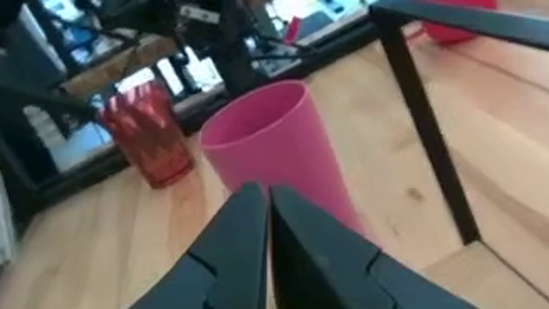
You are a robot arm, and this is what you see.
tool tip to the magenta cup at (267, 146) along axis (m): 0.188
